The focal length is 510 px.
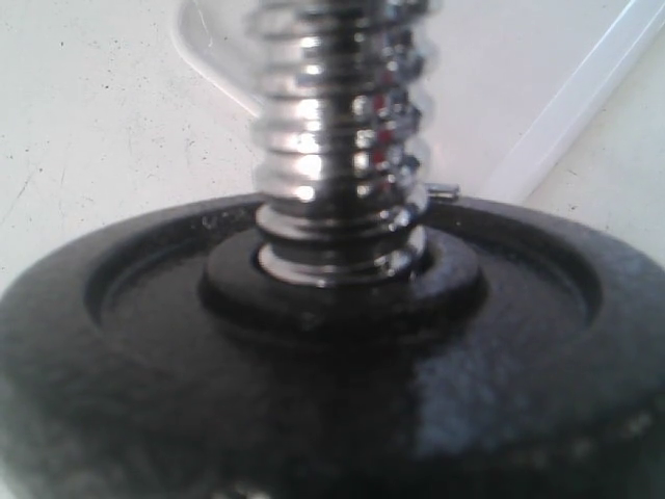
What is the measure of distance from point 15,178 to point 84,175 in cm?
3.8

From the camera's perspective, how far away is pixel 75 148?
265mm

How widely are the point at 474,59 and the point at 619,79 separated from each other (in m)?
0.065

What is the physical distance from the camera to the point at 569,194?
0.738 ft

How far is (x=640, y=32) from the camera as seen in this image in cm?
23.8

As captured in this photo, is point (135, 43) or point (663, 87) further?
point (135, 43)

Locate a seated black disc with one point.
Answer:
[312,395]

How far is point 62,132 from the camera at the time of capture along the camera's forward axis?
0.269 m

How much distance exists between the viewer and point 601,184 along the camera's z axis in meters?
0.224

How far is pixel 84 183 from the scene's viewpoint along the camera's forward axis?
25.9cm

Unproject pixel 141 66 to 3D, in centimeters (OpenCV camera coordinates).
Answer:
(-10.1, -8.6, 27.6)

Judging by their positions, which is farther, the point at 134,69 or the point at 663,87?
the point at 134,69

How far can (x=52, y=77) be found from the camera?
0.917 feet

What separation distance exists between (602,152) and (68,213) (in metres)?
0.253

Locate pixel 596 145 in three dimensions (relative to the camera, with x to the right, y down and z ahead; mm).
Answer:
(118, -36, 228)

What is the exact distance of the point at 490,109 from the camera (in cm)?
24.0

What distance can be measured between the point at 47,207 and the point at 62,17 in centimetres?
11.3
